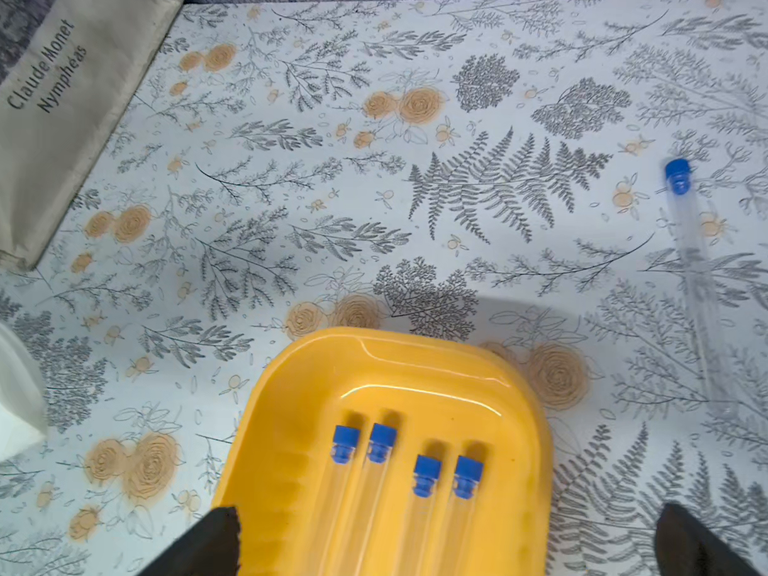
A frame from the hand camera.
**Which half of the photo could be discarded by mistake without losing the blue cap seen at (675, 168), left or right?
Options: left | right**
left

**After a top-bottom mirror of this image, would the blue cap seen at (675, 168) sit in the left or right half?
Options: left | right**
right

